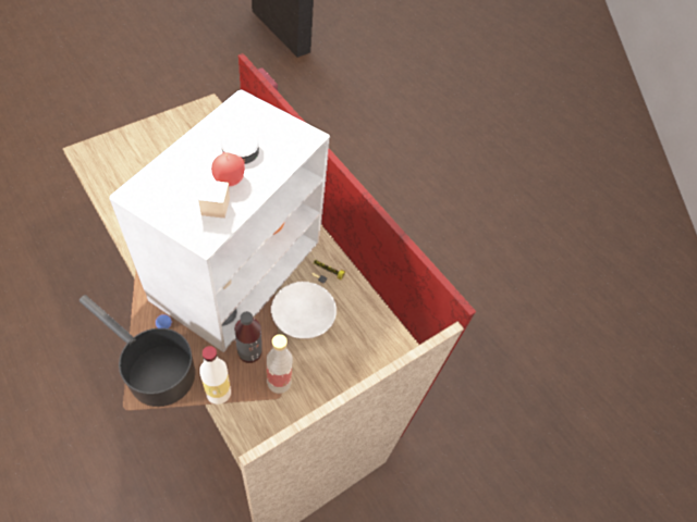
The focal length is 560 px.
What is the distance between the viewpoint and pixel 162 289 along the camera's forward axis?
1.37m

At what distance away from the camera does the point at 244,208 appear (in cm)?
117.9

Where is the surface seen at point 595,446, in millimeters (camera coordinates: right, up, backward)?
(1013, -766, -2395)

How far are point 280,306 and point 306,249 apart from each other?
0.21 metres

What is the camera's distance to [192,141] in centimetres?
127.3

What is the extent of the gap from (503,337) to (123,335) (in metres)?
1.82

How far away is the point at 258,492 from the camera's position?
52.51 inches

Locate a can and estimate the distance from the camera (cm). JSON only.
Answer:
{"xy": [241, 145], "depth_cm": 123.4}

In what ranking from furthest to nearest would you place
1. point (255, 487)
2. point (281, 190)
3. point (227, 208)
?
1. point (281, 190)
2. point (255, 487)
3. point (227, 208)

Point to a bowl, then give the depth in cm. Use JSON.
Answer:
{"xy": [304, 310], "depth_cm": 153.9}

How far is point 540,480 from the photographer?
2.29 m

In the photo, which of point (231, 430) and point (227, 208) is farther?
point (231, 430)

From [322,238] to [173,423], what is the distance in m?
1.12

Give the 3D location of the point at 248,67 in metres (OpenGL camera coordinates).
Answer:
(-0.347, 0.670, -1.933)

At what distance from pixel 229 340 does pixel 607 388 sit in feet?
6.05

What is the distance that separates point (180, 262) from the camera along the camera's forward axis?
1184 millimetres

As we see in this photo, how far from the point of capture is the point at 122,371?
51.57 inches

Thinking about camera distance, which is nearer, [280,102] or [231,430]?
[231,430]

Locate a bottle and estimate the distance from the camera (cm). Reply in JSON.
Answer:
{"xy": [279, 365], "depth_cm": 127.7}

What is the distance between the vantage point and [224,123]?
1318mm
